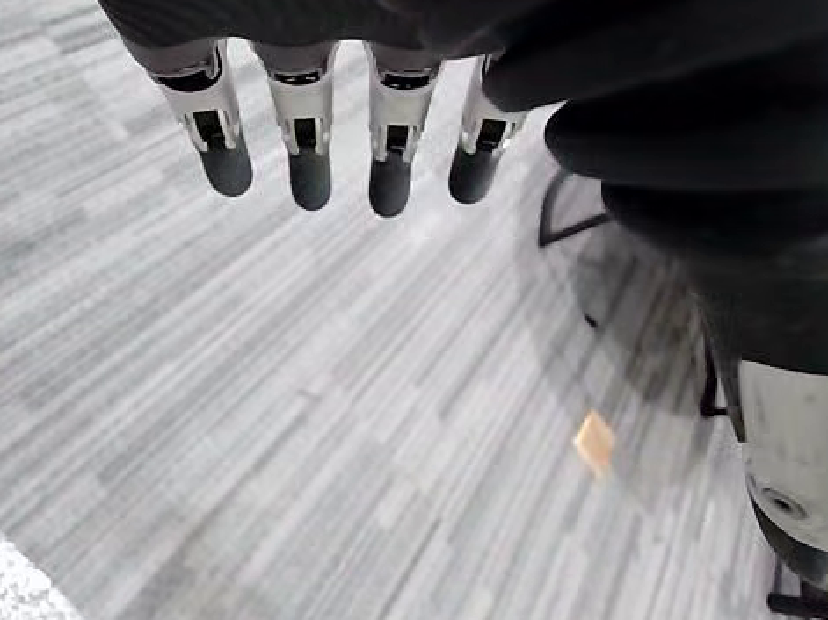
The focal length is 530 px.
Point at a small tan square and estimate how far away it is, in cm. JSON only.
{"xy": [596, 436], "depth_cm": 100.8}
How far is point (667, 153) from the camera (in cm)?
6.6
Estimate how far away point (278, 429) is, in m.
0.628
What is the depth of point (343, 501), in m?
0.652
